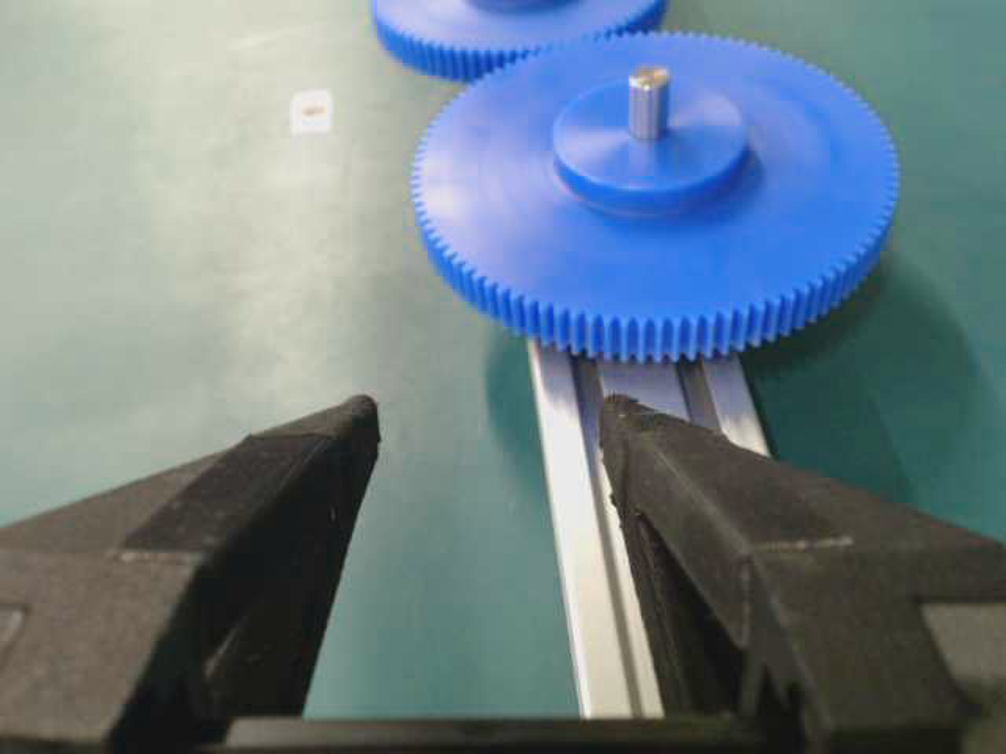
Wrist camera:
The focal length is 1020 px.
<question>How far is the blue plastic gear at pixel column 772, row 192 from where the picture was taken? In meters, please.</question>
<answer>0.309 metres</answer>
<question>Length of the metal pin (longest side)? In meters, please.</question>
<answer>0.021 metres</answer>
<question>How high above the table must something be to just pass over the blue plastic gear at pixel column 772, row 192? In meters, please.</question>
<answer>0.064 metres</answer>
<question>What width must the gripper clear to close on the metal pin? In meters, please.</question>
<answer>0.012 metres</answer>
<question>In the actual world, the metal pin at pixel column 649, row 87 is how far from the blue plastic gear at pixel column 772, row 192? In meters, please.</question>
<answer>0.049 metres</answer>
